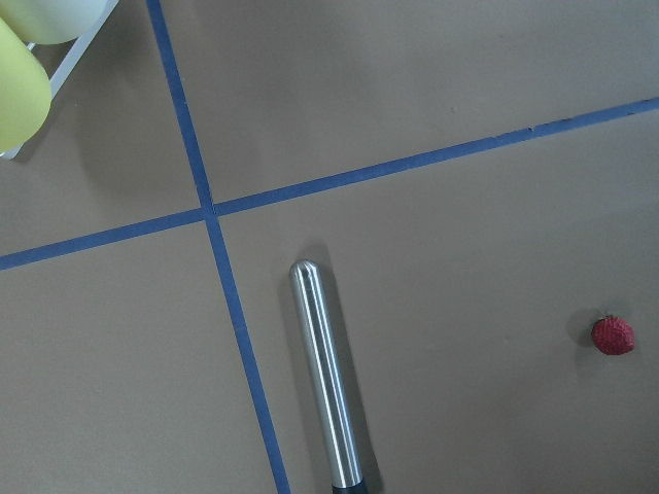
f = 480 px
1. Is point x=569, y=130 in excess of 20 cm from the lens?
Yes.
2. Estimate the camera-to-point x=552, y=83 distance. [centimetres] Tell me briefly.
Close to 38.6 cm.
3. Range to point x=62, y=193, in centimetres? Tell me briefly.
Somewhere near 35.1 cm.
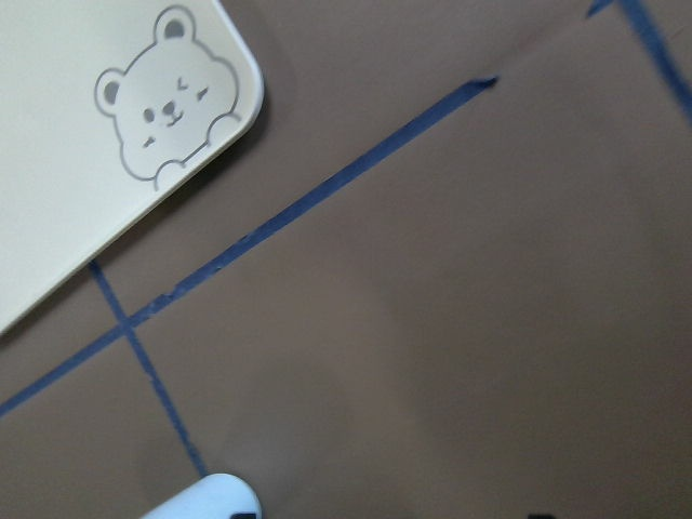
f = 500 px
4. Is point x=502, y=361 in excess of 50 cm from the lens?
No.
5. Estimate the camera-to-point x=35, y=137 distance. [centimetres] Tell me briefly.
Close to 40.2 cm.
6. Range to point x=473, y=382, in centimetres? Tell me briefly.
Somewhere near 31.5 cm.
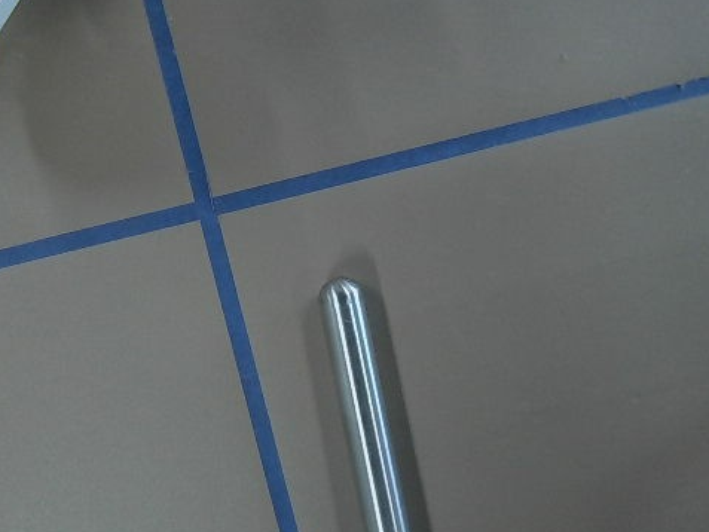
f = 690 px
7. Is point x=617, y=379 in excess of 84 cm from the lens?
No.
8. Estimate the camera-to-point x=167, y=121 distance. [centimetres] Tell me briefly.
Close to 35.9 cm.
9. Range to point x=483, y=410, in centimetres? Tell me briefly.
Somewhere near 38.2 cm.
